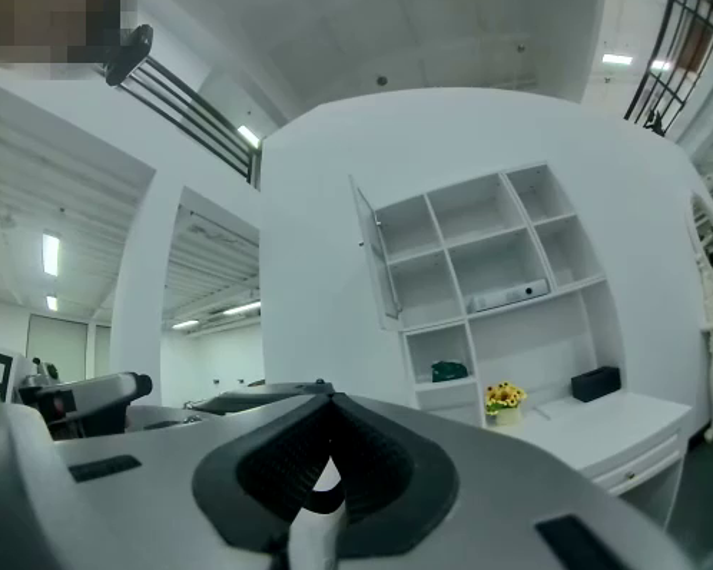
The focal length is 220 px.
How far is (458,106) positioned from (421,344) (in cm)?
182.1

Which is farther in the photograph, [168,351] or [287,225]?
[168,351]

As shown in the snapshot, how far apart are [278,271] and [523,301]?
1.509m

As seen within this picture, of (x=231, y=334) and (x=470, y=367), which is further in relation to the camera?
(x=231, y=334)

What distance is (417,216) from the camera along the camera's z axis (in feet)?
4.032

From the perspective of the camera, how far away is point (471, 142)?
1290 mm

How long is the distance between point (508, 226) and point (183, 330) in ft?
23.082

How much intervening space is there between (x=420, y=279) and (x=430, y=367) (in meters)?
0.469

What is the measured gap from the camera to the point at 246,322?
178.58 inches

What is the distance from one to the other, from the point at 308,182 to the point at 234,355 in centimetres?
490.1

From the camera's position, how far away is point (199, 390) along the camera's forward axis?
4935 mm

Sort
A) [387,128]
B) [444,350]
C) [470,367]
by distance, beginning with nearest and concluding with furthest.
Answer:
[470,367] → [444,350] → [387,128]

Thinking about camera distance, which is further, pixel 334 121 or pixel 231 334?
pixel 231 334

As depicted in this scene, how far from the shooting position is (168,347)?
4480mm

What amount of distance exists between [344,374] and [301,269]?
76.9cm

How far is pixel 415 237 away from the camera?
1.263m

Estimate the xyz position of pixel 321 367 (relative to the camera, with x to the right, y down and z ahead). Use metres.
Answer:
(-0.211, 0.512, 1.276)

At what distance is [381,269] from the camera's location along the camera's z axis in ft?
2.846

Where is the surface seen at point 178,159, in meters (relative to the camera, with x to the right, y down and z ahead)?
(-1.174, -0.863, 1.049)

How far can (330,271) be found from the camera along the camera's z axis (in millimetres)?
1414

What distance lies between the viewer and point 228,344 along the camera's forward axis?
493.8cm

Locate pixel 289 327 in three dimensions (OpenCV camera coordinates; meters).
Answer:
(-0.455, 0.293, 1.424)

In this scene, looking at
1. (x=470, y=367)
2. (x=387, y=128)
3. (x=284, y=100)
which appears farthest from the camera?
(x=284, y=100)
